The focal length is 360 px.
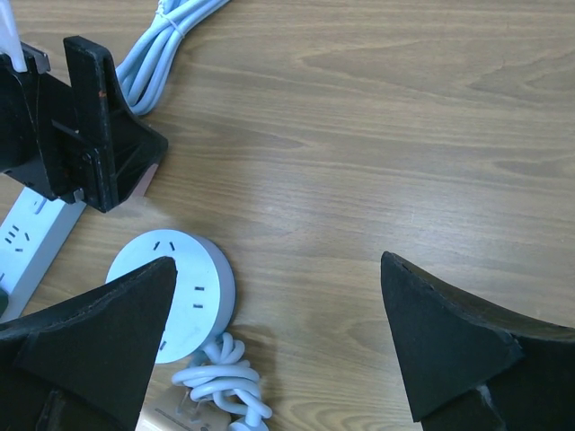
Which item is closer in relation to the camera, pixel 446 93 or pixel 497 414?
pixel 497 414

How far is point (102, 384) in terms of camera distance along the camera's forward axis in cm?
9.3

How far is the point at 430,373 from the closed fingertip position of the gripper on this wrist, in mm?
72

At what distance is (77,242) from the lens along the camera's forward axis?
0.319 meters

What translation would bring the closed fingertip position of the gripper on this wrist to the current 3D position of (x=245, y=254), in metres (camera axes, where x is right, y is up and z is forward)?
(-0.030, -0.011, 0.141)

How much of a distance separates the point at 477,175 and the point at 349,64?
13.4cm

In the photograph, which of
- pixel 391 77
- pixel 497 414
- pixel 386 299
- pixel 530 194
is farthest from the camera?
pixel 391 77

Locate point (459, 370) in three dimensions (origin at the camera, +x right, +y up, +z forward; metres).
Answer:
(0.039, -0.035, 0.081)

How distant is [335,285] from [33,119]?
21.7cm

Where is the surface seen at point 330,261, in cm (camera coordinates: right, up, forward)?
(3.2, -3.4, 27.8)

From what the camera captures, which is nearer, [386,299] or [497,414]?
[497,414]

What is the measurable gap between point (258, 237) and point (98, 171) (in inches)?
5.05

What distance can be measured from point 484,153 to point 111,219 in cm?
31.4

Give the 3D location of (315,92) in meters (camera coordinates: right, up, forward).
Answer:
(0.022, 0.103, 0.293)

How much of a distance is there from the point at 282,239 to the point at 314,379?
11.1 cm

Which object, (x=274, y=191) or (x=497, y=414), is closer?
(x=497, y=414)

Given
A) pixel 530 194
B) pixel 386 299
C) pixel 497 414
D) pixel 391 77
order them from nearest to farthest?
pixel 497 414 < pixel 386 299 < pixel 530 194 < pixel 391 77

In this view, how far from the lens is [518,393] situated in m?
0.061

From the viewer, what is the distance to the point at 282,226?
0.942ft

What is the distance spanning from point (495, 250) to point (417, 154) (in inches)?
3.59

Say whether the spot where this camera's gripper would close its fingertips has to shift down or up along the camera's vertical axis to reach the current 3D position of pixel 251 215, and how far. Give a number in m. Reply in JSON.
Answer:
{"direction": "up", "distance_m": 0.021}

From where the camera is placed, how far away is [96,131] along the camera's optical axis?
0.639 ft

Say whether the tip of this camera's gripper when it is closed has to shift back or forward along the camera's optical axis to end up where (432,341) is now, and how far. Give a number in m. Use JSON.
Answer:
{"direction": "back", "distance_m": 0.053}

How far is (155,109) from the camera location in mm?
317

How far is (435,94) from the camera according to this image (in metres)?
0.276

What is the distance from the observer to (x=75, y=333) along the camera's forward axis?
0.267 feet

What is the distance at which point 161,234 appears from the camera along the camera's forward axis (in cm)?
27.5
